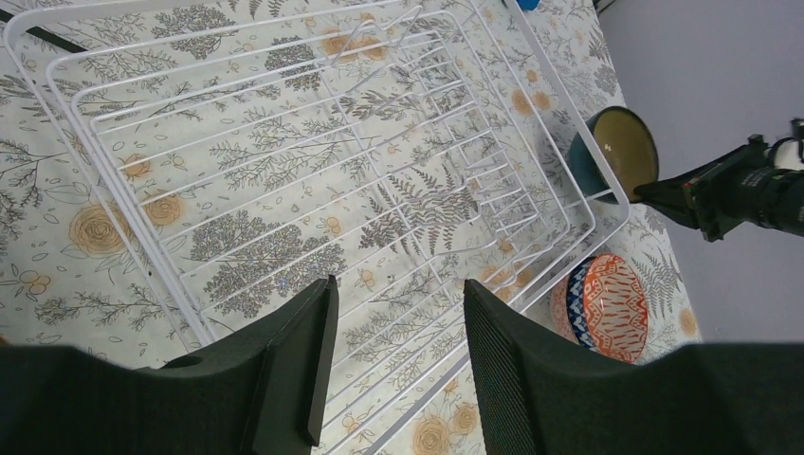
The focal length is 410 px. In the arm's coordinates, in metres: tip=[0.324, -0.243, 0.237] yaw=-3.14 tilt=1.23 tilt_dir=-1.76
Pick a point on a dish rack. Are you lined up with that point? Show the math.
Dish rack: at (436, 201)
Going straight down, the gripper lands at: (274, 326)
Error right in the picture ~ 0.159 m
Error up in the picture ~ 0.140 m
Picture right, in the arm's axes = (cos(yaw), sin(yaw)) = (cos(-3.14), sin(-3.14)) = (-1.000, -0.002)
Picture up, in the arm's axes = (-sin(yaw), cos(yaw)) = (0.002, -1.000)
Move = error right * picture right + error up * picture up = 0.159 * (-1.000, -0.002) + 0.140 * (0.002, -1.000) = (-0.159, -0.140) m
Goal = tip + move = (0.324, -0.243) + (-0.159, -0.140) = (0.165, -0.383) m
Length of the move = sqrt((-0.159)**2 + (-0.140)**2) = 0.212 m
Lined up (within 0.02 m)? 0.212 >= 0.02, so no
